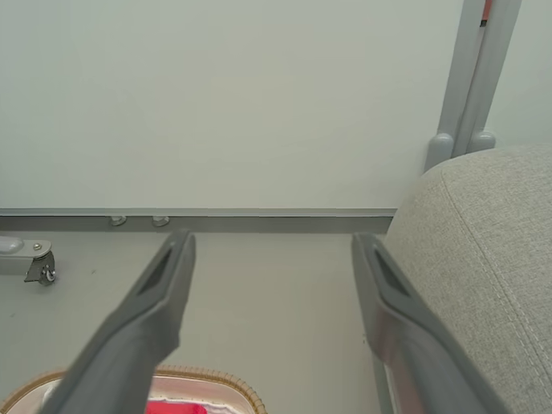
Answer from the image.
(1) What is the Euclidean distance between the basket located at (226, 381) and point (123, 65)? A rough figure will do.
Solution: roughly 54 centimetres
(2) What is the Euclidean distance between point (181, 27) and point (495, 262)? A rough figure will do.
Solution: roughly 57 centimetres
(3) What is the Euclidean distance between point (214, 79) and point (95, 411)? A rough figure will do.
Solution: roughly 67 centimetres
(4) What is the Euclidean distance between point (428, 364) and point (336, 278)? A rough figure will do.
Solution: roughly 71 centimetres
